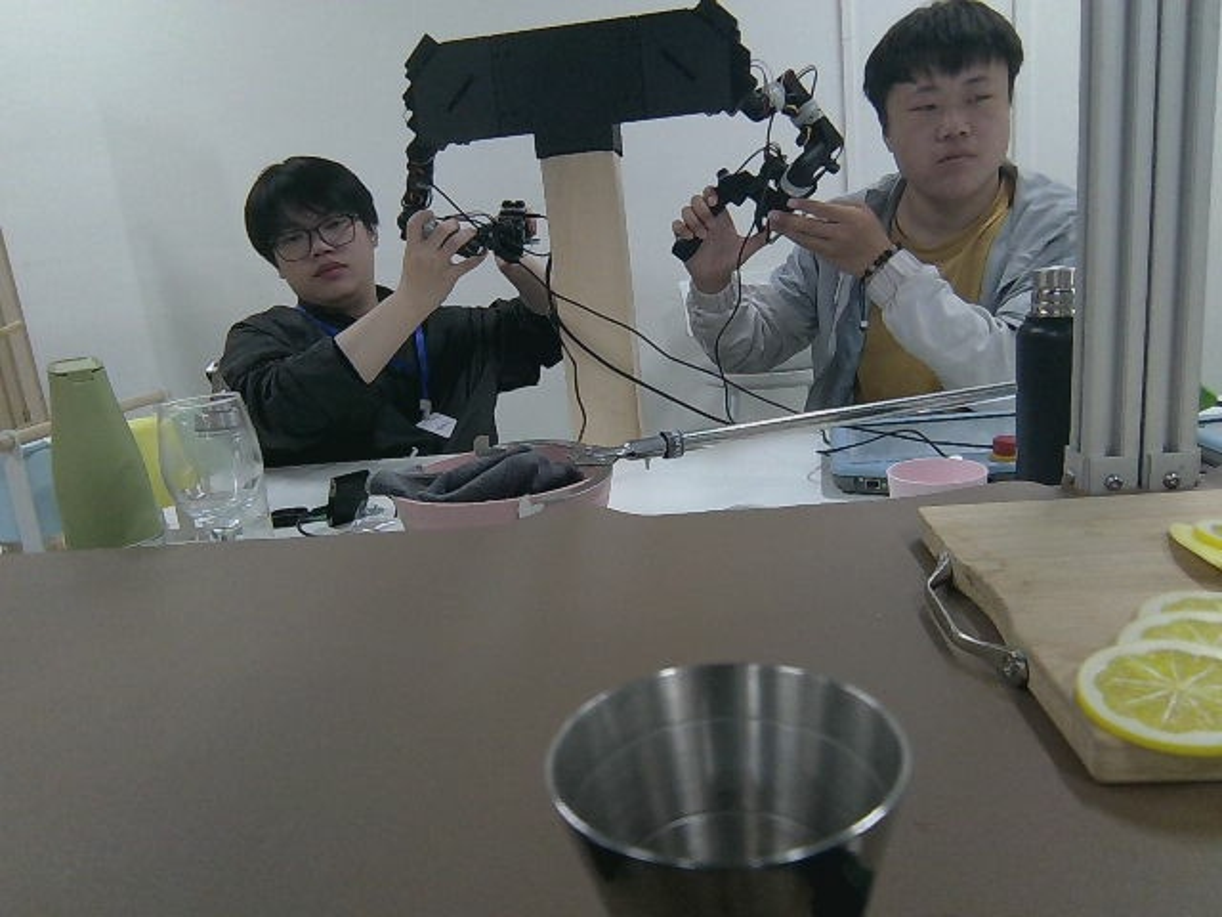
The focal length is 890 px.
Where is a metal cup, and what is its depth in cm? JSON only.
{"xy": [728, 791], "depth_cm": 13.5}
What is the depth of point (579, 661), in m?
0.40
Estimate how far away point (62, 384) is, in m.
0.68
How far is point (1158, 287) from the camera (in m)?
0.50
